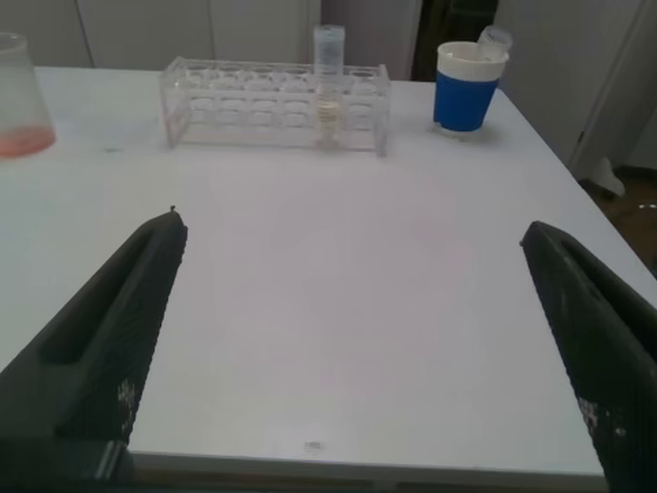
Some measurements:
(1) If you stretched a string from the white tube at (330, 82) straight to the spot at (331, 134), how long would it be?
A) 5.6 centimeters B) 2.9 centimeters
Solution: A) 5.6 centimeters
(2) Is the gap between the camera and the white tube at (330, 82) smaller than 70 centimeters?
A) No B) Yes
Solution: B) Yes
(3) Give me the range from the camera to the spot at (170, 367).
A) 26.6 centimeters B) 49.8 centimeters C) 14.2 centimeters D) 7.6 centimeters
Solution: A) 26.6 centimeters
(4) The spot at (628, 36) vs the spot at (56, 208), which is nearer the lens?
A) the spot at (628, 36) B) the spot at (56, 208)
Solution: B) the spot at (56, 208)
